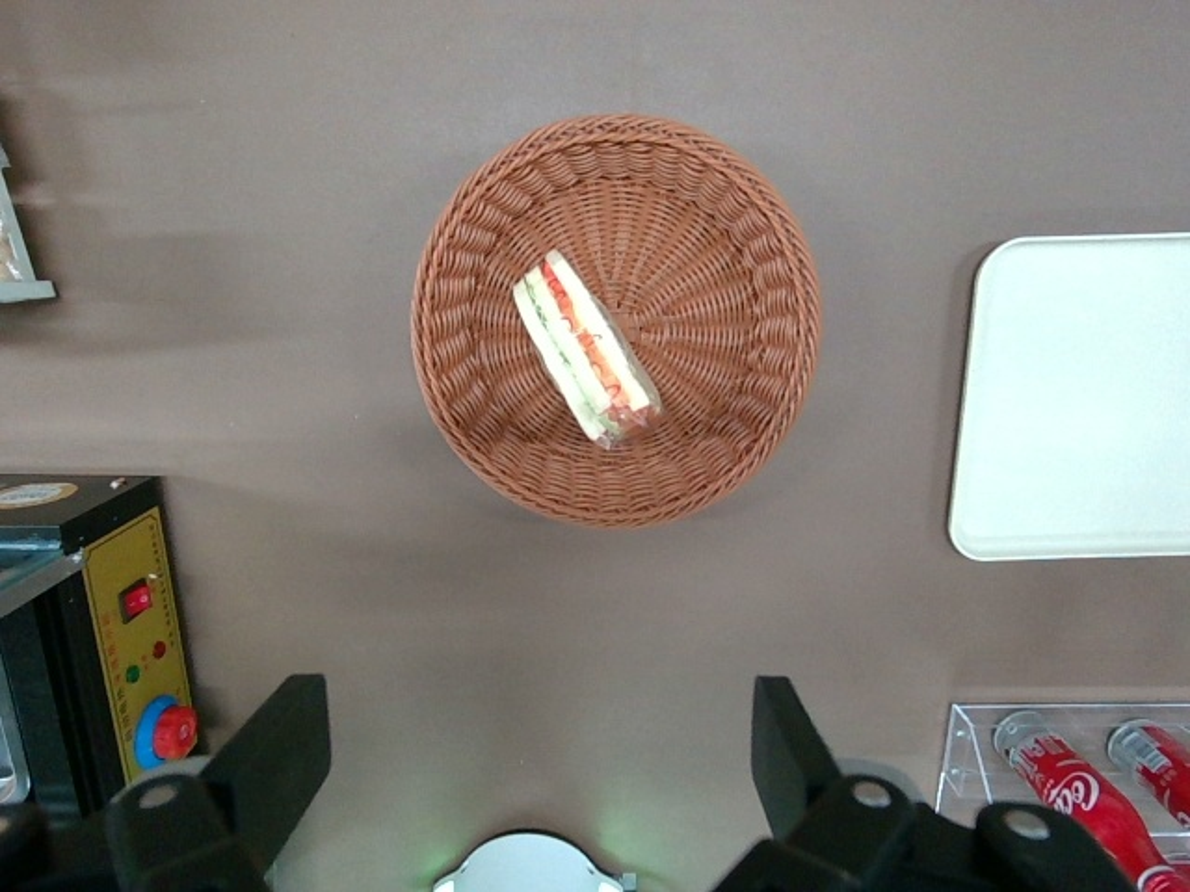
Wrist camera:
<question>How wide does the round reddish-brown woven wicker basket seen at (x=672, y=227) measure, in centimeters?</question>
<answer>28.9 centimeters wide.</answer>
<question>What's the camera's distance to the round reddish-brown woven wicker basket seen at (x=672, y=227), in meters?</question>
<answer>The camera is 0.536 meters from the round reddish-brown woven wicker basket seen at (x=672, y=227).</answer>
